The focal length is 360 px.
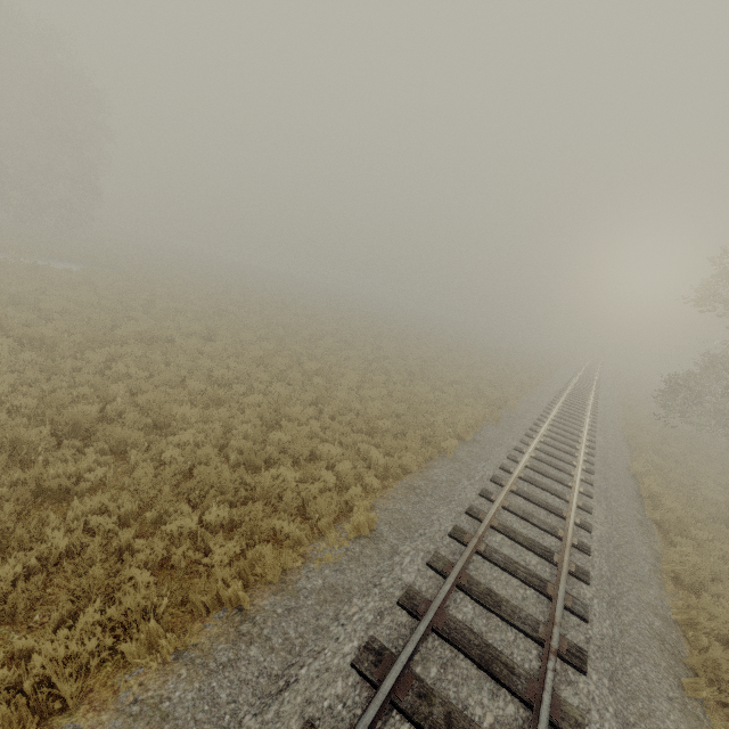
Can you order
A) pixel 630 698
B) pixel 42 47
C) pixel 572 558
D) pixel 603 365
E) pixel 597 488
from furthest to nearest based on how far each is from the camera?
1. pixel 603 365
2. pixel 42 47
3. pixel 597 488
4. pixel 572 558
5. pixel 630 698

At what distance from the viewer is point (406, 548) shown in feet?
21.7

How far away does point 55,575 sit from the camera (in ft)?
16.8

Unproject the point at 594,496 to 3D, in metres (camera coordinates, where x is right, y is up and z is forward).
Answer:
(6.75, -3.87, 10.73)

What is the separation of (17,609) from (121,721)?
2.00m

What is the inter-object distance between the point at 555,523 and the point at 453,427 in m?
5.81

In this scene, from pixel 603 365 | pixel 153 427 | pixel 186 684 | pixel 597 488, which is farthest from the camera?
pixel 603 365

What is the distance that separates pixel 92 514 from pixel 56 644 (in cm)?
267

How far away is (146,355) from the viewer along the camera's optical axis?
43.7ft

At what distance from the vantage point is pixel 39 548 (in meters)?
5.00

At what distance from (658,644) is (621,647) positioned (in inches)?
39.5

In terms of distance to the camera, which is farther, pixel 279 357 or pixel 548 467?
pixel 279 357

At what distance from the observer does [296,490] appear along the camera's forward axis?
7797 mm

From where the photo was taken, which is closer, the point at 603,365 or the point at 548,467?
the point at 548,467

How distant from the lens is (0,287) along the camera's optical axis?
1509cm

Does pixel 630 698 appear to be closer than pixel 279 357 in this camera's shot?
Yes

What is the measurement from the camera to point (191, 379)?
1107 cm

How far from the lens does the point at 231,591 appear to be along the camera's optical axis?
5031 mm

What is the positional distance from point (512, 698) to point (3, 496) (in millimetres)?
8060

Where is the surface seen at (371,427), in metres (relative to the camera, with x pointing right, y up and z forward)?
(0.24, -2.08, 11.97)
